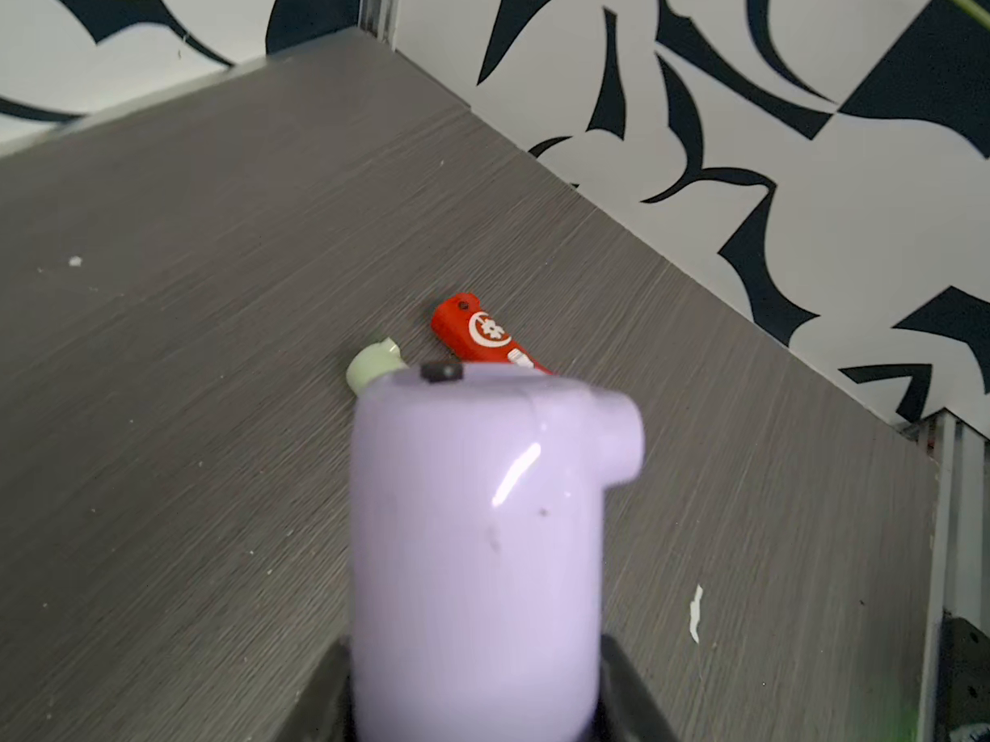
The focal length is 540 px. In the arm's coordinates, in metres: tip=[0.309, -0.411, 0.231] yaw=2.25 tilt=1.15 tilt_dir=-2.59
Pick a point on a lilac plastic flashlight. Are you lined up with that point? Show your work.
Lilac plastic flashlight: pixel (489, 453)
Going straight down, the gripper lands at: (465, 669)
Offset right in the picture ~ -0.011 m (as if seen from straight overhead; perspective puts the point's pixel right of the landing spot)
Offset up in the picture ~ 0.012 m
Picture right, in the arm's axes = (cos(yaw), sin(yaw)) = (cos(2.25), sin(2.25)) = (-0.628, 0.778)
Picture up, in the arm's axes = (-sin(yaw), cos(yaw)) = (-0.778, -0.628)
Move = offset right * picture right + offset up * picture up = -0.011 * (-0.628, 0.778) + 0.012 * (-0.778, -0.628) = (-0.002, -0.016) m
New position = tip + move = (0.309, -0.411) + (-0.002, -0.016) = (0.307, -0.427) m
Distance to move = sqrt((-0.002)**2 + (-0.016)**2) = 0.016 m
Lined up (within 0.02 m)? 0.016 < 0.02, so yes
